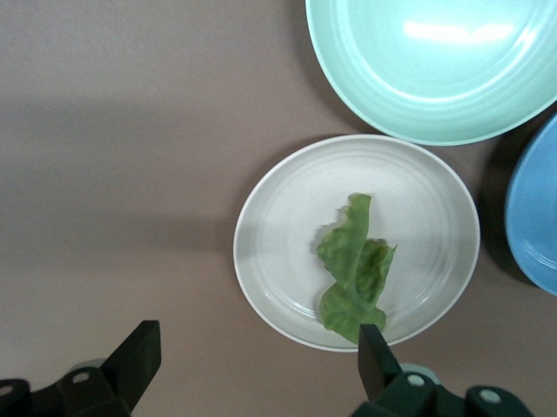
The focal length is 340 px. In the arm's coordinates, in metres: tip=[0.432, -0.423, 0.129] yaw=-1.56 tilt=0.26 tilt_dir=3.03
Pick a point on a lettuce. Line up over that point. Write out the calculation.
Lettuce: at (357, 260)
Going straight down, the gripper lands at: (273, 232)
Gap right in the image ≈ 0.065 m
Gap up in the image ≈ -0.009 m
Image right, in the arm's axes = (cos(yaw), sin(yaw)) = (cos(-1.56), sin(-1.56)) = (0.011, -1.000)
Image up, in the arm's axes = (-sin(yaw), cos(yaw)) = (1.000, 0.011)
Move = gap right * image right + gap up * image up = 0.065 * (0.011, -1.000) + (-0.009) * (1.000, 0.011) = (-0.008, -0.065) m
New position = tip + move = (0.432, -0.423) + (-0.008, -0.065) = (0.424, -0.488) m
Distance to move = sqrt((-0.008)^2 + (-0.065)^2) = 0.065 m
Lined up to begin with (within 0.02 m)? 0.065 >= 0.02, so no
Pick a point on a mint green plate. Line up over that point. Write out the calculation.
Mint green plate: at (436, 73)
Going straight down, the gripper lands at: (273, 232)
Gap right in the image ≈ 0.120 m
Gap up in the image ≈ 0.125 m
Image right, in the arm's axes = (cos(yaw), sin(yaw)) = (cos(-1.56), sin(-1.56)) = (0.011, -1.000)
Image up, in the arm's axes = (-sin(yaw), cos(yaw)) = (1.000, 0.011)
Move = gap right * image right + gap up * image up = 0.120 * (0.011, -1.000) + 0.125 * (1.000, 0.011) = (0.126, -0.119) m
New position = tip + move = (0.432, -0.423) + (0.126, -0.119) = (0.558, -0.542) m
Distance to move = sqrt(0.126^2 + (-0.119)^2) = 0.173 m
Lined up to begin with (within 0.02 m)? 0.173 >= 0.02, so no
